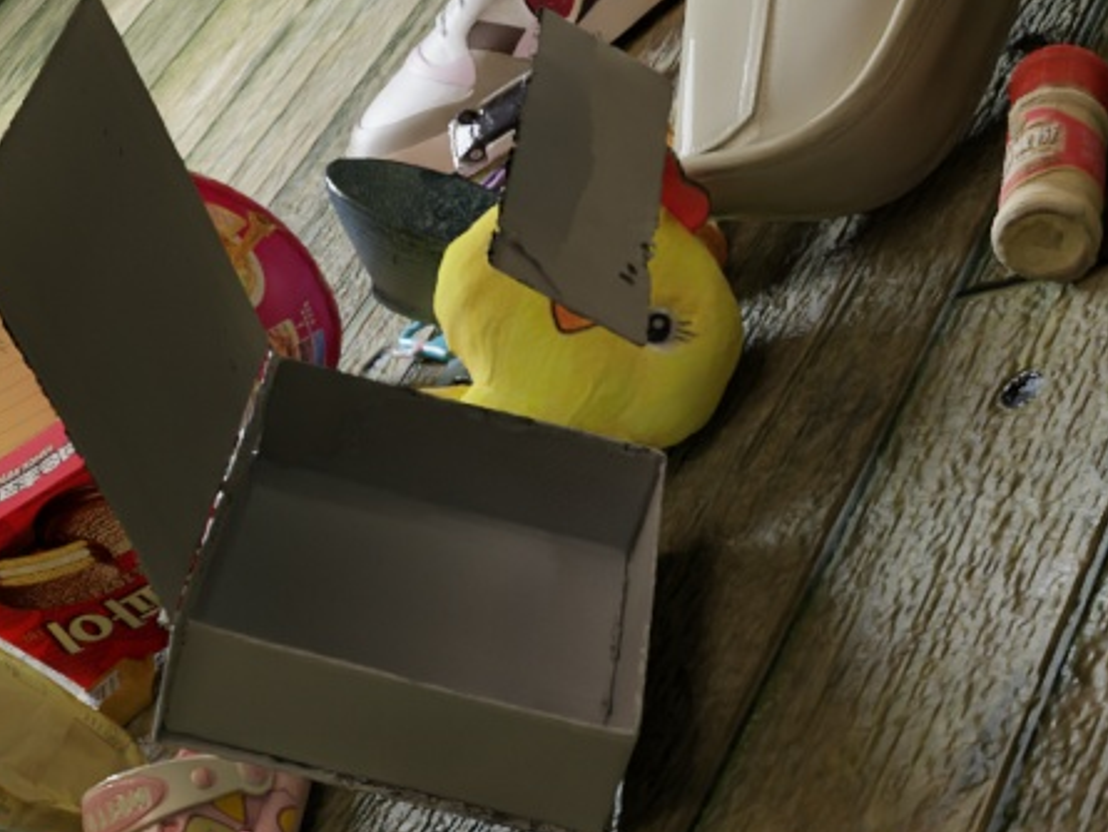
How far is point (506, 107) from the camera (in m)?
1.30
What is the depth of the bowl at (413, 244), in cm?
117.4
